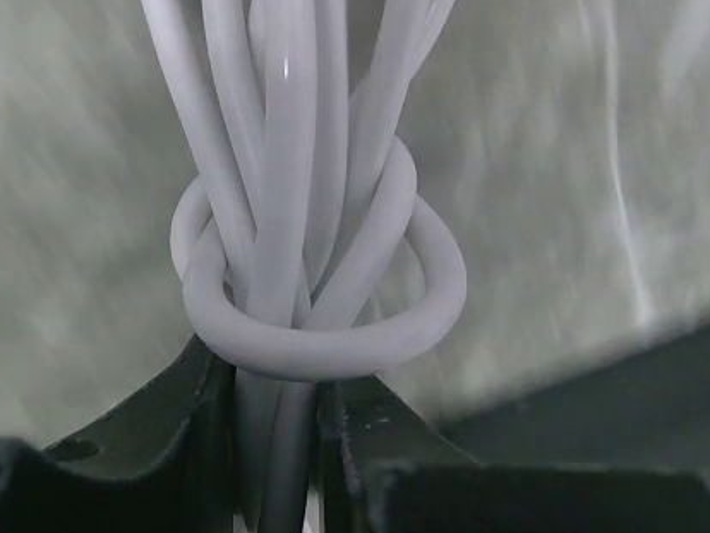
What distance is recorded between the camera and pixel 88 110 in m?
0.14

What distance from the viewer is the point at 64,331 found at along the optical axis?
17.2 cm

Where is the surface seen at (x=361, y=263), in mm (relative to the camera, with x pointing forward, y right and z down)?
(110, 1, -1)

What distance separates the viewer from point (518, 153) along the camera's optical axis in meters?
0.19

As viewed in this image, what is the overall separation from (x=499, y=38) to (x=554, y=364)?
126 mm

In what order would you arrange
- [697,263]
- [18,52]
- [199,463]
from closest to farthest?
[199,463] < [18,52] < [697,263]

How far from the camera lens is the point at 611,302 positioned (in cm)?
23.8

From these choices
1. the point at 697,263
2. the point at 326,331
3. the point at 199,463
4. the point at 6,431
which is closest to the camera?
the point at 199,463

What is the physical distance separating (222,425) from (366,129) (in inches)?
2.17

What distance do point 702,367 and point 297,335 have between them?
9.12 inches

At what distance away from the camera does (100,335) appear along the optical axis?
0.18 m

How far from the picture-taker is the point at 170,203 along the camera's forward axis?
16.2cm

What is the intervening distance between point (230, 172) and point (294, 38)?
2.9cm

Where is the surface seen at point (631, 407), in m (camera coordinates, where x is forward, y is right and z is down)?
(0.275, 0.110, 0.056)

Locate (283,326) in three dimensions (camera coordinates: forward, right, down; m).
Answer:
(0.106, -0.011, 0.009)

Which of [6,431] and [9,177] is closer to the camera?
[9,177]

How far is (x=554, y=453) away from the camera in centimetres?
27.6

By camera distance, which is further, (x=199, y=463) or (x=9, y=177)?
(x=9, y=177)

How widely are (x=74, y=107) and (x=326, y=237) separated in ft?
0.23

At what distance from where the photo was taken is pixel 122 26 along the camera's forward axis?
5.37 inches

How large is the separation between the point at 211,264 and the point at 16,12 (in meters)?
0.07

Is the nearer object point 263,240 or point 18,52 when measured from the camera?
point 263,240

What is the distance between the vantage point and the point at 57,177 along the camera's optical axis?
0.15m
